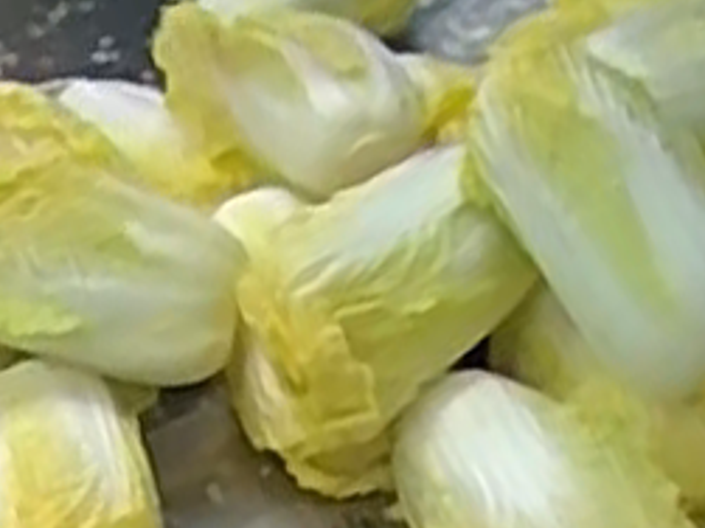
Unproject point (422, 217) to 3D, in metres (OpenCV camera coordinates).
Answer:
(0.025, -0.017, 0.694)

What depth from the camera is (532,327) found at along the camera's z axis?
0.739 metres

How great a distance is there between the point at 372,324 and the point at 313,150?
0.139m

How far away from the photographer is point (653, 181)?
653 mm

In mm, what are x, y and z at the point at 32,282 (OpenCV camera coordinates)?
(-123, 7, 714)

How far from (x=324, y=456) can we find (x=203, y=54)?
0.189m

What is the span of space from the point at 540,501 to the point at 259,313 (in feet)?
0.401

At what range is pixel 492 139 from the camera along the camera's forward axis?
690 millimetres

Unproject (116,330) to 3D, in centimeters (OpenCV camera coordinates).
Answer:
(-9.0, 2.5, 71.4)

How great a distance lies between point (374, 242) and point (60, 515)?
5.92 inches

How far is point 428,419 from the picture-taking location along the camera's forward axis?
0.683 metres

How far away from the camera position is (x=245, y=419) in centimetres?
75.5

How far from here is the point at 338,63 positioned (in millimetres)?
801

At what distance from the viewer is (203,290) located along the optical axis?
0.710 m

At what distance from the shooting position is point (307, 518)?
0.737m

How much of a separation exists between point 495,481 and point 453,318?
72mm

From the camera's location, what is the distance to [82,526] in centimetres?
65.6
